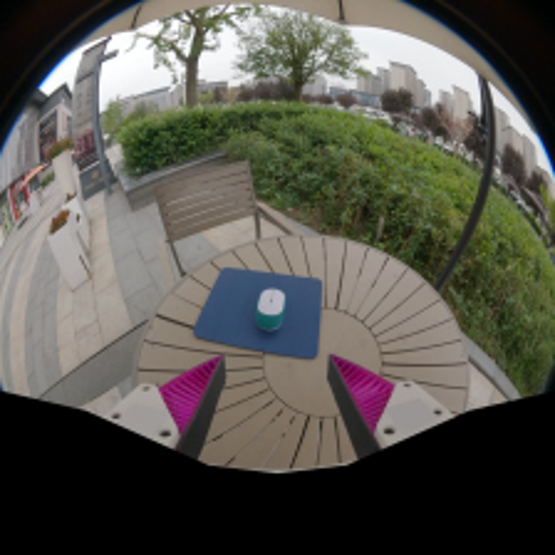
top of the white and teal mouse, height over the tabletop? 5.3 centimeters.
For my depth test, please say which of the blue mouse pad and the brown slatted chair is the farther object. The brown slatted chair.
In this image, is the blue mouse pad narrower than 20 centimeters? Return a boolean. False
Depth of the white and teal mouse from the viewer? 41.9 centimeters.
